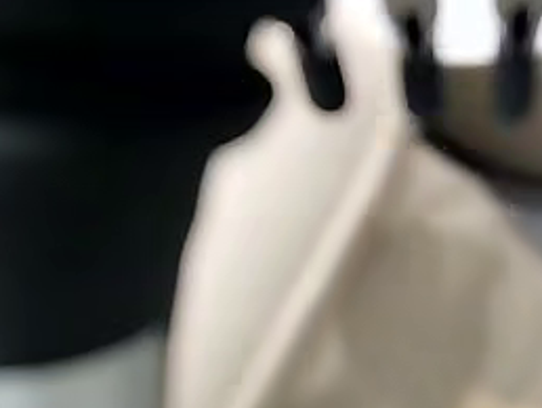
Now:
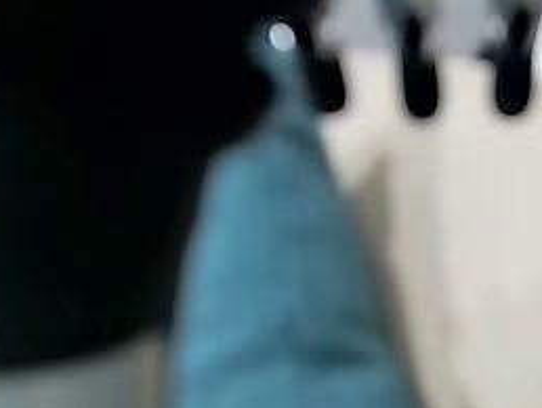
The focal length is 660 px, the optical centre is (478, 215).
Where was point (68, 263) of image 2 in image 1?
on the gripper
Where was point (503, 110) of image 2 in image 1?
on the gripper
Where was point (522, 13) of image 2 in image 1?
on the gripper
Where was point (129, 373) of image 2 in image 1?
on the gripper
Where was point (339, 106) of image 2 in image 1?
on the gripper
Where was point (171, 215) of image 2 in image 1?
on the gripper
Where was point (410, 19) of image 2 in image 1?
on the gripper
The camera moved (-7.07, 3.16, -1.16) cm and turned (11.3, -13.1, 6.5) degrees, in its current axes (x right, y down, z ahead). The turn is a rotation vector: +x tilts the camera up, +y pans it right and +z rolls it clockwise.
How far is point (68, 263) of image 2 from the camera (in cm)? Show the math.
Same point in image 1: it moves with the camera, so can't triangulate
Depth ≈ 6.5 cm
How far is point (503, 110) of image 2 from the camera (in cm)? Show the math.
Same point in image 1: it moves with the camera, so can't triangulate
Depth ≈ 14.1 cm
